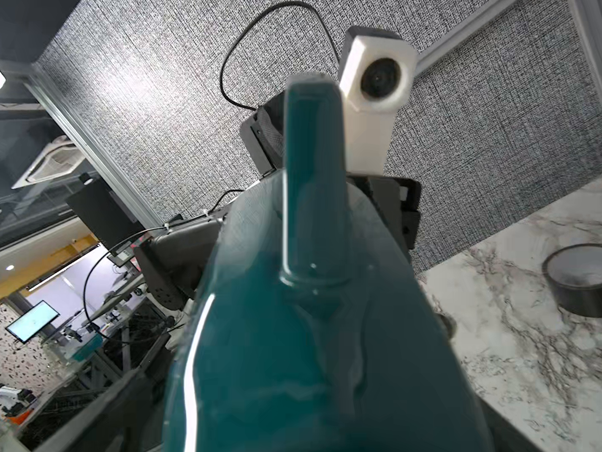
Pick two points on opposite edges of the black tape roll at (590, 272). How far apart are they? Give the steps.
Actual size ≈ 10.3 cm
Edge pixels: (585, 243), (599, 317)
Size in the image = sqrt((599 - 585)^2 + (317 - 243)^2) = 75 px
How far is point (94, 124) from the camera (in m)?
0.72
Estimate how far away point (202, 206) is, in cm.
77.2
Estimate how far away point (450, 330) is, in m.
0.52
